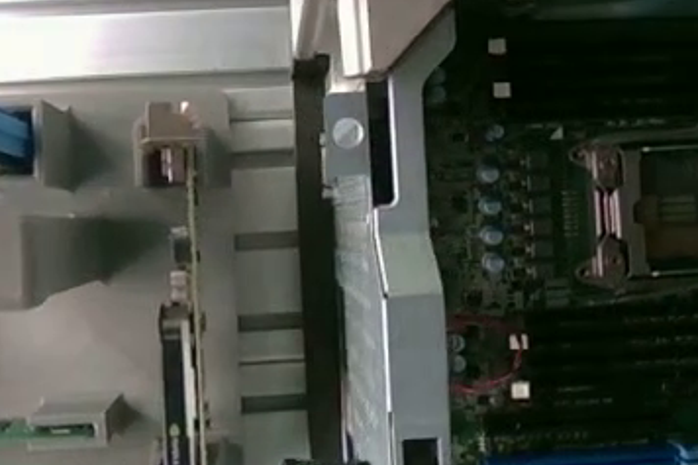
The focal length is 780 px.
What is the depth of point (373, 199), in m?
0.229
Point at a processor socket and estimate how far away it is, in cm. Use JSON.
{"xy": [679, 197], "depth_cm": 36.4}
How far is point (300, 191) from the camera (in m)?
0.366
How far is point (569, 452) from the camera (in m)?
0.360
